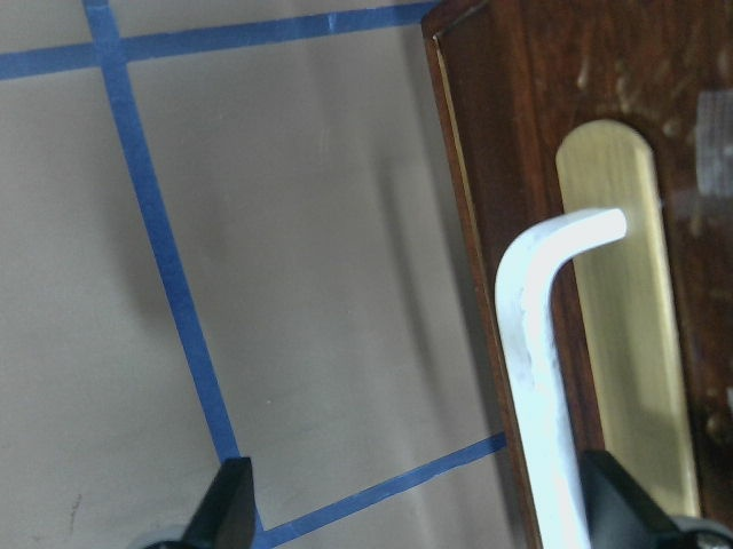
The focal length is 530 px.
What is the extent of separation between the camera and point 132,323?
0.782 feet

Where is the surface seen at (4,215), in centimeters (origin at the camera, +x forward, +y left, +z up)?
(21.8, 15.0, 2.5)

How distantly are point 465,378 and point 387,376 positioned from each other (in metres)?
0.05

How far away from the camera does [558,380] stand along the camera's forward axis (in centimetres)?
14.6

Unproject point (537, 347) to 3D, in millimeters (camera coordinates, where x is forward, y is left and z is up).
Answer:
(144, -46, -19)

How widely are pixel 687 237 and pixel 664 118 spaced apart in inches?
1.36

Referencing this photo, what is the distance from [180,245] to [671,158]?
0.20m

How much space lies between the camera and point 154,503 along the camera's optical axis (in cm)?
24.9

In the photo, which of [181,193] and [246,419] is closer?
[181,193]

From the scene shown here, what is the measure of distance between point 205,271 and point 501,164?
143 mm

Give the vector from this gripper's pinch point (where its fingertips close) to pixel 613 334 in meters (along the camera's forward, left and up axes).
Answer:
(0.014, -0.067, 0.038)

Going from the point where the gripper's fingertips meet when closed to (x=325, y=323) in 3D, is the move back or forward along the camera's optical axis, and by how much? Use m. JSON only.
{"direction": "forward", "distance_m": 0.109}

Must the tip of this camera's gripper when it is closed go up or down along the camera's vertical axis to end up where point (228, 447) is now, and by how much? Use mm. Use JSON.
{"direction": "down", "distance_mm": 26}

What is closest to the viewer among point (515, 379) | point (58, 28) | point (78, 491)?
point (515, 379)

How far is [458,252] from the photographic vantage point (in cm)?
29.1

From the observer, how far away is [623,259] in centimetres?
16.3

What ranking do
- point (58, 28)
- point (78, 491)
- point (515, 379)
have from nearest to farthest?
point (515, 379) → point (58, 28) → point (78, 491)

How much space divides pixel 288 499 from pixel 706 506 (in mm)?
187

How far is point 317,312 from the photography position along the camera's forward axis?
267mm

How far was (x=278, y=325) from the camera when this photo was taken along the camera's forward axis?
26.1 cm

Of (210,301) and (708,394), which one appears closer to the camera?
(708,394)

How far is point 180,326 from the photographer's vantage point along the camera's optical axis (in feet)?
0.81

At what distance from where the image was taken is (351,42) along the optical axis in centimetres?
26.0

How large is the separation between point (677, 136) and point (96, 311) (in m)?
0.23

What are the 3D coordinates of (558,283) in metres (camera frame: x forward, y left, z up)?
(0.194, -0.069, -0.002)

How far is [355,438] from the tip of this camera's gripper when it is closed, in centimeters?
12.5

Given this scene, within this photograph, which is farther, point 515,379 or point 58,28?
point 58,28
